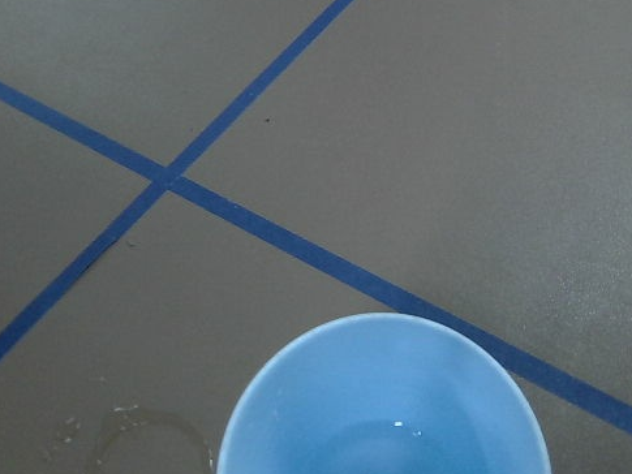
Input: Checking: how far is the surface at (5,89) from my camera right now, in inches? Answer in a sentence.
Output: Measured from the camera, the surface at (5,89) is 14 in away.
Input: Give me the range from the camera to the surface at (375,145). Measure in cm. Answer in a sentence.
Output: The surface at (375,145) appears at a camera distance of 30 cm.
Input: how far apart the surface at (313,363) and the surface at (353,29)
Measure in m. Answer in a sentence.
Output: A string stretched from the surface at (313,363) to the surface at (353,29) would measure 0.24 m.
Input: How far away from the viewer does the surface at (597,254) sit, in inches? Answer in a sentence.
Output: The distance from the camera to the surface at (597,254) is 10 in.
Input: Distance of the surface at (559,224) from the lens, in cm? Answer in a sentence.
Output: The camera sees the surface at (559,224) at a depth of 26 cm.
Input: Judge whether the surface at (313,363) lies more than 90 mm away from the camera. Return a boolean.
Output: true
